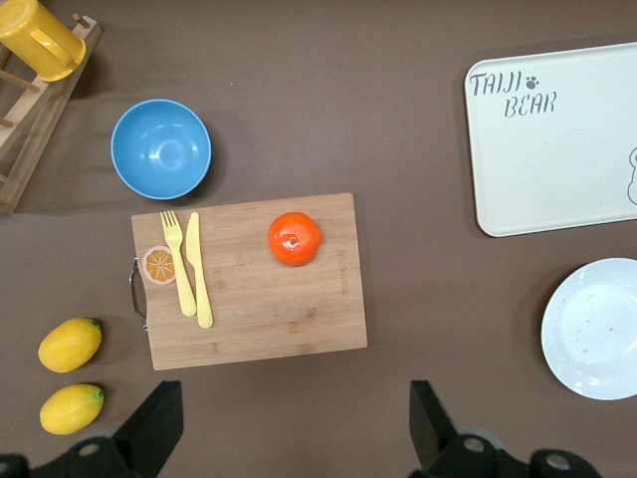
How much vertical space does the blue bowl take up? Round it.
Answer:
~4 cm
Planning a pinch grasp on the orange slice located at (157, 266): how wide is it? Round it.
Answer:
~5 cm
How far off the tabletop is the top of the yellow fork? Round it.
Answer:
~2 cm
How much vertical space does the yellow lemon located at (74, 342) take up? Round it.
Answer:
~6 cm
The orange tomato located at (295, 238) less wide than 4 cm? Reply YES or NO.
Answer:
NO
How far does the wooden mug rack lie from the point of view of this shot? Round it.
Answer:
~53 cm
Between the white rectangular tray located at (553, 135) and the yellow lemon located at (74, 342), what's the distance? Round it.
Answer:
~77 cm
